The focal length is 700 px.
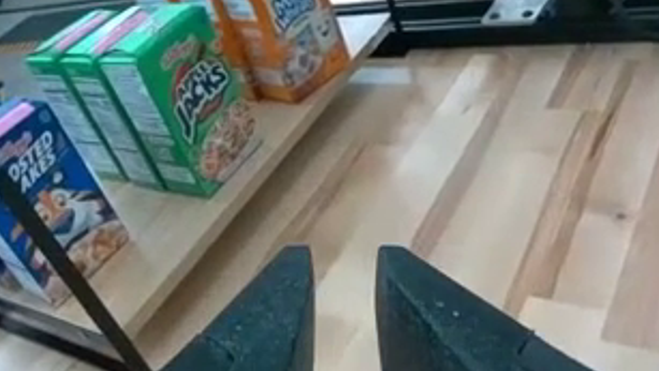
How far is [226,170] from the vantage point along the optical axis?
20.37 inches

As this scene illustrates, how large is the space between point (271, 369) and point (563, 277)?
37.3cm

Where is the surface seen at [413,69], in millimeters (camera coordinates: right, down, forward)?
(77, -109, 653)

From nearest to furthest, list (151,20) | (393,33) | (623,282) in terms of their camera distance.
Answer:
1. (623,282)
2. (151,20)
3. (393,33)

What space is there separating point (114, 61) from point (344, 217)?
19.7 centimetres

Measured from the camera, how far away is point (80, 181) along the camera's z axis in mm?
457

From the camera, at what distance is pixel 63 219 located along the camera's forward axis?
451mm

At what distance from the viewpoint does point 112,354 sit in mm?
450

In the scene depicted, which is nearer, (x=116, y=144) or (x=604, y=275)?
(x=604, y=275)

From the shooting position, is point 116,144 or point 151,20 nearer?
point 151,20

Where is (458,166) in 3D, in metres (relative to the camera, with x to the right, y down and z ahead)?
(0.094, -0.015, 0.523)

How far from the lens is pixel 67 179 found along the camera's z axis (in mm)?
449

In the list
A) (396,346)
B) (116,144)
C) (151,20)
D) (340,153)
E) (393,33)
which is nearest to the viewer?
(396,346)

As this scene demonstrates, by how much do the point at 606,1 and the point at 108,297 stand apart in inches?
18.02

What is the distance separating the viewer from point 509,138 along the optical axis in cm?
52.9

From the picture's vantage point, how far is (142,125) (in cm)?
48.5

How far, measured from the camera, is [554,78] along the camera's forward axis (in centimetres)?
57.3

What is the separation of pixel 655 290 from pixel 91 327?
32.7cm

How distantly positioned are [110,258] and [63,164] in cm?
8.0

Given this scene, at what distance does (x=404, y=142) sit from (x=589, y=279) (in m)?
0.203

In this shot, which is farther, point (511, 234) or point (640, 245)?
point (511, 234)

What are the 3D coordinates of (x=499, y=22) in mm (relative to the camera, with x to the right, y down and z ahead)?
(149, -146, 624)

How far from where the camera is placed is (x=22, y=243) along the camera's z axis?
1.411 ft
